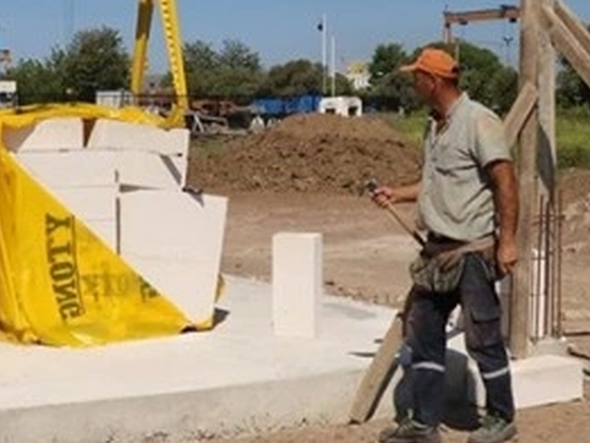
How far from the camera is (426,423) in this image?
19.6 ft

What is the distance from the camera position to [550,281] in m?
7.29

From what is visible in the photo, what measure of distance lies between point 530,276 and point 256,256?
8956 millimetres

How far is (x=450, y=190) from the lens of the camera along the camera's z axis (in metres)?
5.79

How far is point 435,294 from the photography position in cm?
586

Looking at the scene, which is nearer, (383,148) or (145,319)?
(145,319)

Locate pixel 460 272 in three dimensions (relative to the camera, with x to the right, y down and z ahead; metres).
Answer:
(0.72, 0.22, 5.75)

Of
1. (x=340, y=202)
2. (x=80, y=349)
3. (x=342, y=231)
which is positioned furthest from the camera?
(x=340, y=202)

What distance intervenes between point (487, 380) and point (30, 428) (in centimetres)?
208

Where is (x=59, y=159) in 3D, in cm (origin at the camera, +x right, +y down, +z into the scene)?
(-128, -34, 678)

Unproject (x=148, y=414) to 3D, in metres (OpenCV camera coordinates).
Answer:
(-0.67, 0.88, 5.71)

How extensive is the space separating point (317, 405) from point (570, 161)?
19561mm

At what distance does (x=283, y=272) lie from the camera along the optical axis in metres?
7.19

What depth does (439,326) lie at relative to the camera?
5.95 metres

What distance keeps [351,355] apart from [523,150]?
1.39m

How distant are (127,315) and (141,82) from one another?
54.6 feet

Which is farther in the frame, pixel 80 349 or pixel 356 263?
pixel 356 263

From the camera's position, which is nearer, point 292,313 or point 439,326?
point 439,326

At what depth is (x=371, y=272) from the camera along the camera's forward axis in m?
13.6

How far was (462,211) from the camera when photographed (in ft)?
18.9

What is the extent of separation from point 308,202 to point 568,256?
28.2 ft

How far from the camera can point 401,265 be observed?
14.3 metres

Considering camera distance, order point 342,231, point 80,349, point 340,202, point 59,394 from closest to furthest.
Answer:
point 59,394 < point 80,349 < point 342,231 < point 340,202
